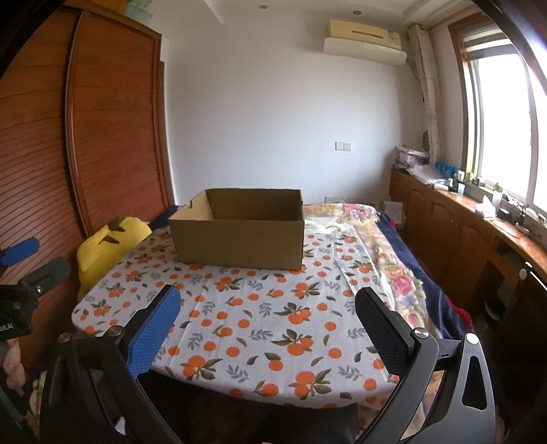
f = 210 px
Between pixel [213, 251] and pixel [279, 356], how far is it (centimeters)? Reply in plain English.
The segment joining pixel [279, 356] and pixel [213, 251] has a length of 27.8 centimetres.
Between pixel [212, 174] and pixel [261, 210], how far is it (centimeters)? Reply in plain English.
The segment joining pixel [261, 210] and pixel [212, 174] has a length of 183.5 centimetres.
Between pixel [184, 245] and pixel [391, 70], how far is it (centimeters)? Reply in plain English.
The segment joining pixel [391, 70] and pixel [184, 245] has a length of 255.1 centimetres.
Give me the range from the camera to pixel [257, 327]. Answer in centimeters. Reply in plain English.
Measured from the camera, pixel [257, 327] is 32.9 centimetres away.
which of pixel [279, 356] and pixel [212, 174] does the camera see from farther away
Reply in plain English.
From the camera's viewpoint, the farther of pixel [279, 356] and pixel [212, 174] is pixel [212, 174].
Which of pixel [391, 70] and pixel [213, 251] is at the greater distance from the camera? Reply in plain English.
When pixel [391, 70] and pixel [213, 251] are compared by camera distance, the farther is pixel [391, 70].
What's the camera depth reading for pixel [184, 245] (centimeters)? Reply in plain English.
The depth of pixel [184, 245] is 47.1 centimetres.
